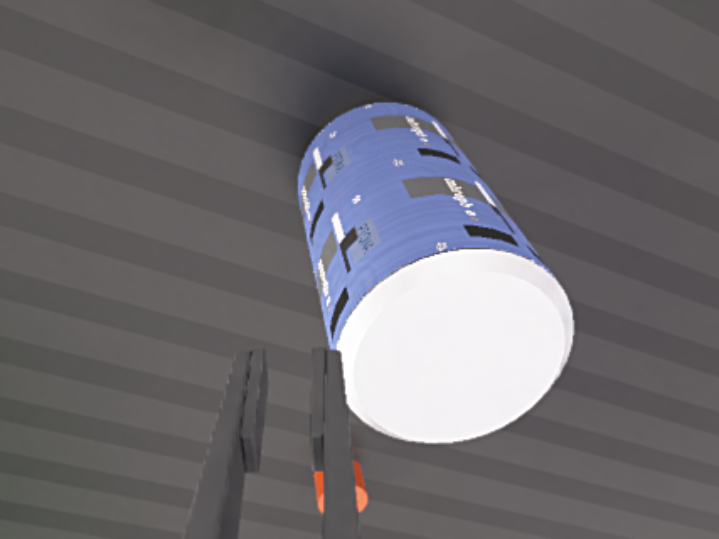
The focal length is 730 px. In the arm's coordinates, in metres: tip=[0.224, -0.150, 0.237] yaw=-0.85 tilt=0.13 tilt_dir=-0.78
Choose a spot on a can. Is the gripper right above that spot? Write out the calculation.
Can: pixel (426, 280)
Going straight down, the gripper lands at: (254, 88)
Gap right in the picture ≈ 0.037 m
Gap up in the picture ≈ -0.012 m
Picture right, in the arm's axes = (cos(yaw), sin(yaw)) = (cos(-0.85), sin(-0.85)) = (0.660, -0.751)
Picture up, in the arm's axes = (-sin(yaw), cos(yaw)) = (0.751, 0.660)
Move = gap right × picture right + gap up × picture up = 0.037 × (0.660, -0.751) + (-0.012) × (0.751, 0.660) = (0.015, -0.036) m
Goal = tip + move = (0.224, -0.150) + (0.015, -0.036) = (0.239, -0.186) m
Length of the move = √(0.015² + (-0.036)²) = 0.039 m
Lined up (within 0.02 m)? 0.039 ≥ 0.02, so no
